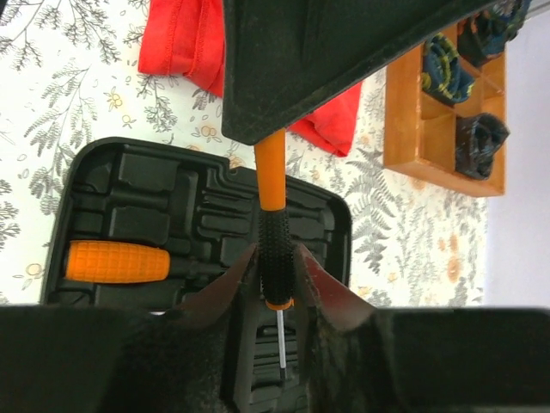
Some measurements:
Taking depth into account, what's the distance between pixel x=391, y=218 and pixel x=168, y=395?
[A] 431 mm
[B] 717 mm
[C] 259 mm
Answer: [A] 431 mm
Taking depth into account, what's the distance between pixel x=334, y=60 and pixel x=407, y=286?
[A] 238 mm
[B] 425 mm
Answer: [B] 425 mm
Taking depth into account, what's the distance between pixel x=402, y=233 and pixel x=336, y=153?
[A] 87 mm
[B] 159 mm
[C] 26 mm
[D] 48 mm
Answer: [B] 159 mm
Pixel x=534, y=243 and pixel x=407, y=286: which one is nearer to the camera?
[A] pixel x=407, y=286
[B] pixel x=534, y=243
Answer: [A] pixel x=407, y=286
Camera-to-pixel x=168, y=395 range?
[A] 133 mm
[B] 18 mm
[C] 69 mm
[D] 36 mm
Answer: [D] 36 mm
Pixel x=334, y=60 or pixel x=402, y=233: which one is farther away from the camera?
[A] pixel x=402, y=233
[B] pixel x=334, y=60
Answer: [A] pixel x=402, y=233
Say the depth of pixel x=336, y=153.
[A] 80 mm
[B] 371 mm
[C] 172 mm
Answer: [B] 371 mm
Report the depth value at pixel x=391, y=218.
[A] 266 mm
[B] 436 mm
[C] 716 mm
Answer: [B] 436 mm
